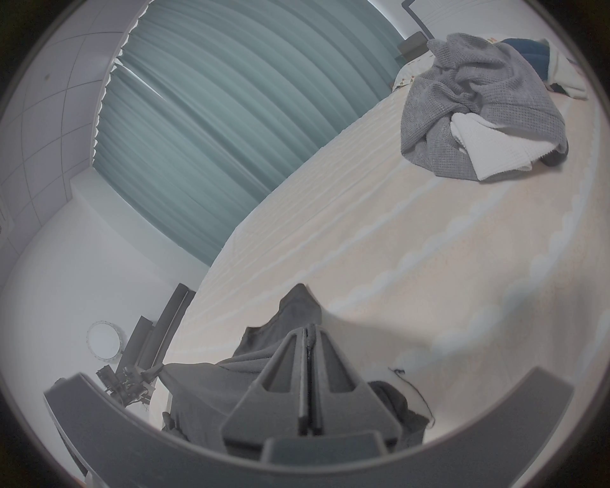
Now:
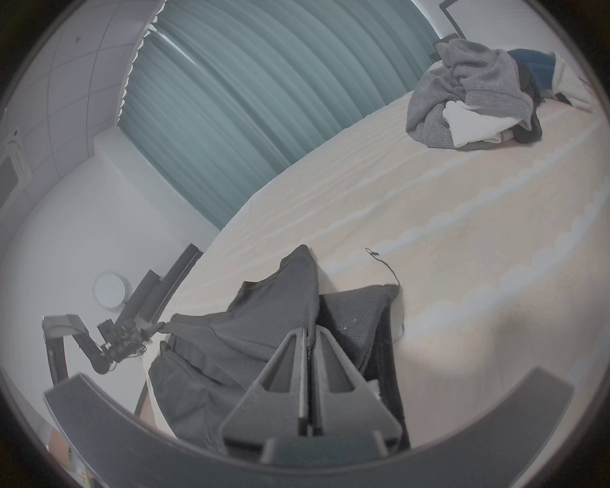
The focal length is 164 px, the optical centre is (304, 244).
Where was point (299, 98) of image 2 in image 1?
[270, 122]
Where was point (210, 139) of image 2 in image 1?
[186, 174]
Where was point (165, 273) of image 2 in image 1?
[157, 317]
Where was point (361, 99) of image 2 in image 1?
[333, 115]
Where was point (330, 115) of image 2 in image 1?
[304, 135]
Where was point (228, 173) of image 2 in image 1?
[209, 207]
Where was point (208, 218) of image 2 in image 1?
[194, 254]
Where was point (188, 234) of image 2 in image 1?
[176, 274]
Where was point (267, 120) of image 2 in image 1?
[241, 149]
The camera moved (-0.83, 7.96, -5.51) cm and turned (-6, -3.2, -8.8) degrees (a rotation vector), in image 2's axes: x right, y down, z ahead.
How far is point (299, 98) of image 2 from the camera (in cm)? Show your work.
In image 1: (270, 122)
Lens distortion: too large to triangulate
Depth by eye: about 106.2 cm
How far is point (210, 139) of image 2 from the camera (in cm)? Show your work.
In image 1: (186, 174)
Lens distortion: too large to triangulate
Depth by eye: about 143.5 cm
